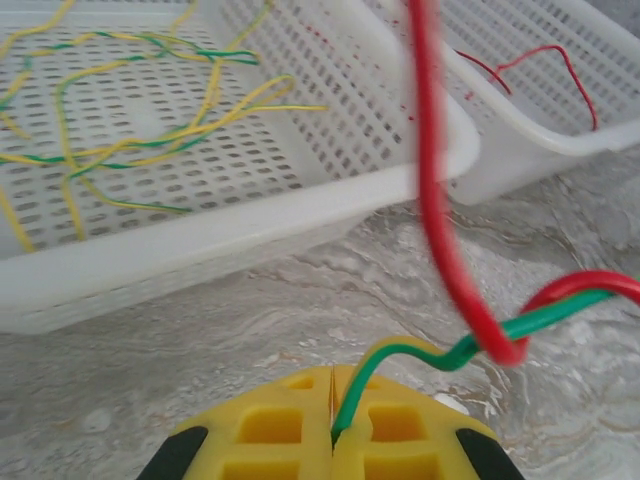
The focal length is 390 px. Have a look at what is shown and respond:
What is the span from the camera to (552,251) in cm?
32.2

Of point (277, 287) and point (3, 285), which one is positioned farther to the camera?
point (277, 287)

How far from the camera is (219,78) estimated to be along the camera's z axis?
0.328 meters

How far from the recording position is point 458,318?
26.0 cm

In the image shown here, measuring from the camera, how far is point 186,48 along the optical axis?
339mm

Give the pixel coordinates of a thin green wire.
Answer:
(419,352)

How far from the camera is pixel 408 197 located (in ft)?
0.534

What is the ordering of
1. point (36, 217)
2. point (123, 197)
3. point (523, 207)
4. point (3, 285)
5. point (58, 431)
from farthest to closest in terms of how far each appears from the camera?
point (523, 207)
point (123, 197)
point (36, 217)
point (58, 431)
point (3, 285)

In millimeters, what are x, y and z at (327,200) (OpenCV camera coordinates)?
(1, -15, 144)

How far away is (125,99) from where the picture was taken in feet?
0.938

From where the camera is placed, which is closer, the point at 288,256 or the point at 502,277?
the point at 288,256

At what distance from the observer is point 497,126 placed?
23.2cm

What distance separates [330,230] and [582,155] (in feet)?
0.495

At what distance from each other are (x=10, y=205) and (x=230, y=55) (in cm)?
21.1

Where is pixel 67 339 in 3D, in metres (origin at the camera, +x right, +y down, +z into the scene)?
(-0.127, 0.049, 0.191)

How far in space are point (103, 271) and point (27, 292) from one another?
0.018 m

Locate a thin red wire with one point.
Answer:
[436,211]

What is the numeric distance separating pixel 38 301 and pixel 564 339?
30.1 centimetres

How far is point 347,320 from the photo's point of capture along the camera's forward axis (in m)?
0.238
